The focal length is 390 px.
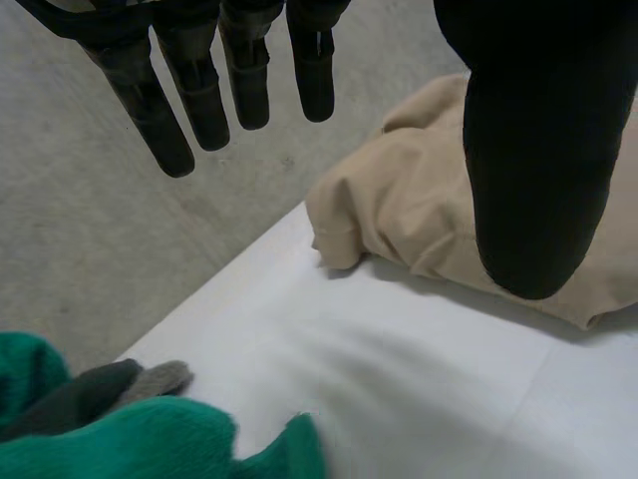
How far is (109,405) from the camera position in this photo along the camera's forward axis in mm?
275

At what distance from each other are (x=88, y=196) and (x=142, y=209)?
2.86 inches

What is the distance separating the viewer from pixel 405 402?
8.36 inches

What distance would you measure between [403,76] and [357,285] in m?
0.68

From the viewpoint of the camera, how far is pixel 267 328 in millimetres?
368

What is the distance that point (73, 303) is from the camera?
0.55m

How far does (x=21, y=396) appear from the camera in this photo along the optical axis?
0.30 meters

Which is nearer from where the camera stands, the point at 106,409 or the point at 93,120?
the point at 106,409

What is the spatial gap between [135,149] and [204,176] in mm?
109

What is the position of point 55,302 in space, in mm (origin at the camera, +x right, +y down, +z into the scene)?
(-365, 83, 535)

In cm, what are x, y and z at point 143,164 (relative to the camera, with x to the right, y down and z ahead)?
(-26.8, -11.9, 59.1)

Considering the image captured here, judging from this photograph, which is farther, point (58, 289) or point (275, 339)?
point (58, 289)

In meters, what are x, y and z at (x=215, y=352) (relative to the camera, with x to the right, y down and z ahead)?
(-0.104, 0.109, 0.388)

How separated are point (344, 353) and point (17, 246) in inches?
19.15

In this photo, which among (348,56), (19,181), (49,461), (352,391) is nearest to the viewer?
(49,461)

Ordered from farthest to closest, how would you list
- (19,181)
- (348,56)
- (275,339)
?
(348,56)
(19,181)
(275,339)

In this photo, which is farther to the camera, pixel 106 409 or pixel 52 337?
pixel 52 337

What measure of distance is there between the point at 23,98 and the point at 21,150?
0.07 m

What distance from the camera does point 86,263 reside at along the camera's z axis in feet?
1.82

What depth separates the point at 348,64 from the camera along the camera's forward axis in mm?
784

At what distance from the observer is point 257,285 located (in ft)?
1.58

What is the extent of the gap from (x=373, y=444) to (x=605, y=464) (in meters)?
0.10

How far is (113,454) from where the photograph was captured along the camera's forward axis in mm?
173
